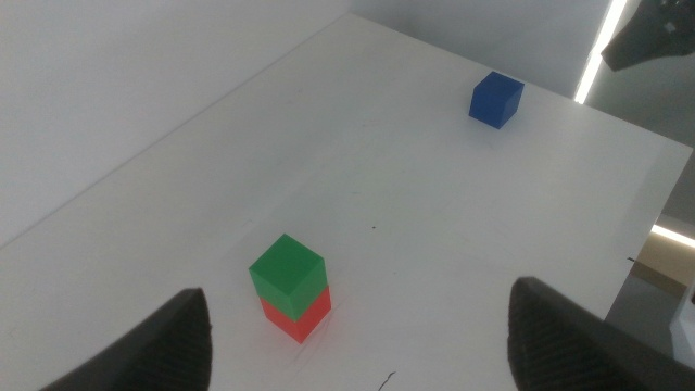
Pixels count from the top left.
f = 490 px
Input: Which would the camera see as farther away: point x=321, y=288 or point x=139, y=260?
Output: point x=139, y=260
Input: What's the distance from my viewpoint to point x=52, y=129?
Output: around 56.3 centimetres
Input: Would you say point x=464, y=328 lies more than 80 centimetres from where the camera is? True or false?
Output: false
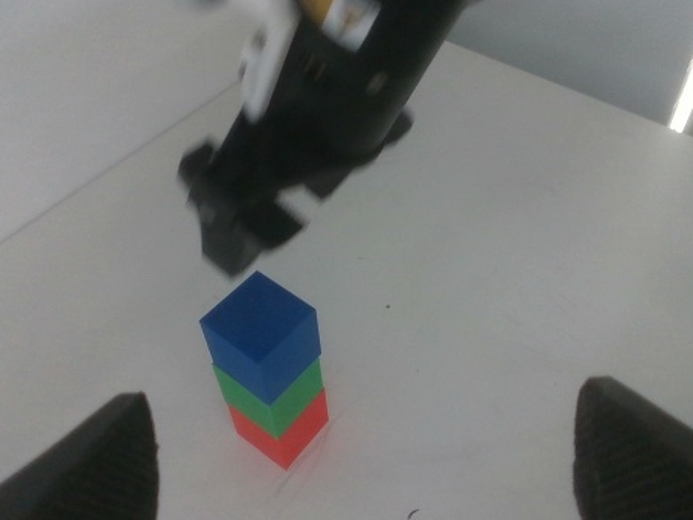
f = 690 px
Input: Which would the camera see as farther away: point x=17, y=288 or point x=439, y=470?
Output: point x=17, y=288
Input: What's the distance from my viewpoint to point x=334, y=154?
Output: around 25.5 centimetres
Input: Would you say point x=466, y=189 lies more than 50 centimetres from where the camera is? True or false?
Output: true
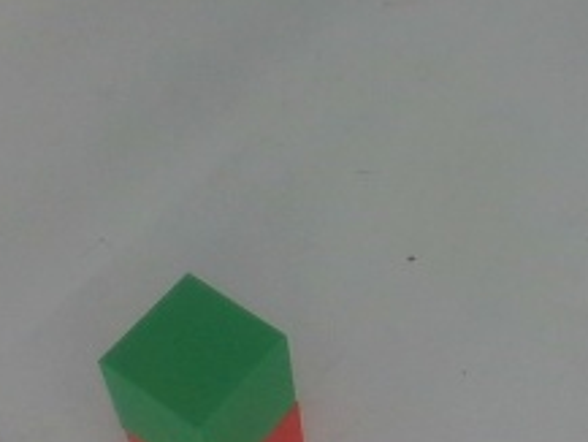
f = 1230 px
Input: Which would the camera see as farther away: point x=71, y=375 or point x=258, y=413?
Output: point x=71, y=375
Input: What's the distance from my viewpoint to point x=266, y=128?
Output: around 69.4 centimetres
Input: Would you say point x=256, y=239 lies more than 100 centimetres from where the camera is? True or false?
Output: false
